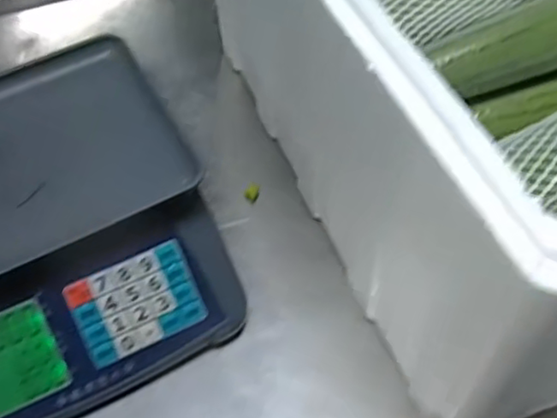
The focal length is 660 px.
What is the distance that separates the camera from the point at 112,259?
0.594 metres

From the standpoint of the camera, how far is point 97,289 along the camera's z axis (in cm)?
59.2

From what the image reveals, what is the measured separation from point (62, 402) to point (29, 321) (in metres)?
0.080

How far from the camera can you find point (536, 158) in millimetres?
589

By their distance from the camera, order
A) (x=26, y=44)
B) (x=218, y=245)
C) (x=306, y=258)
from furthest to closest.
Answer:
(x=26, y=44) → (x=306, y=258) → (x=218, y=245)

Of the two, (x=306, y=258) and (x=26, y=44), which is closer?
(x=306, y=258)

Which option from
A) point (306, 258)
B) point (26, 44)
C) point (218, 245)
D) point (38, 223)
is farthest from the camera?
point (26, 44)

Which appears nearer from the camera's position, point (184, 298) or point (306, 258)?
point (184, 298)

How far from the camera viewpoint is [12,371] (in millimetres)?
571

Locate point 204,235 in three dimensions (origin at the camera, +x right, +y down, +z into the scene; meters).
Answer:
(-0.071, 0.025, 0.630)

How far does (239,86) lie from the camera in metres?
0.888

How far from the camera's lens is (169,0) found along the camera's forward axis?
3.257 feet

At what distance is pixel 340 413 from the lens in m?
0.619

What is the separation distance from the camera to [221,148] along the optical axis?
81.7 cm

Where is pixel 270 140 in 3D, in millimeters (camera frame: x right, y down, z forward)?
(-11, -86, 829)

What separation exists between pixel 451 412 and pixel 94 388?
312 millimetres

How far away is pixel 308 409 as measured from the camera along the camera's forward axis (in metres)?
0.619

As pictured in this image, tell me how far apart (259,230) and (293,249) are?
4.5 cm

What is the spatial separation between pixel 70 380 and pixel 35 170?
0.667 feet

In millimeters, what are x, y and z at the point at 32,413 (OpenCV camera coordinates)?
(-221, 184, 577)

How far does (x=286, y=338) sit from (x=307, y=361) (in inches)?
1.19

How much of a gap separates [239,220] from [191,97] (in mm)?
206

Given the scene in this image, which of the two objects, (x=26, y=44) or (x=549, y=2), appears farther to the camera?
(x=26, y=44)
